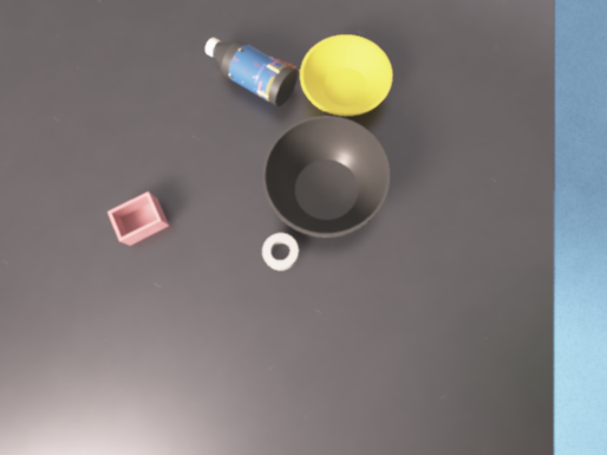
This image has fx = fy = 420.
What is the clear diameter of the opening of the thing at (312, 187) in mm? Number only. 185
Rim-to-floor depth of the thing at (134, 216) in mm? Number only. 32
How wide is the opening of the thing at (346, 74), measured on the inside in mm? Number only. 149
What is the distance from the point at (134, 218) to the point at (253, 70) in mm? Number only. 317
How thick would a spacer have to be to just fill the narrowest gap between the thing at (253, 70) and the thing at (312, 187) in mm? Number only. 77
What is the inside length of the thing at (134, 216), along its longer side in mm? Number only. 61
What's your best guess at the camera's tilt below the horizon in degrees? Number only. 77
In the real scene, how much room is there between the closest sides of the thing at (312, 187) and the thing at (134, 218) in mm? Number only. 177
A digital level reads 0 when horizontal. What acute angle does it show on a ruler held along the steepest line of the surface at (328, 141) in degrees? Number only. 55
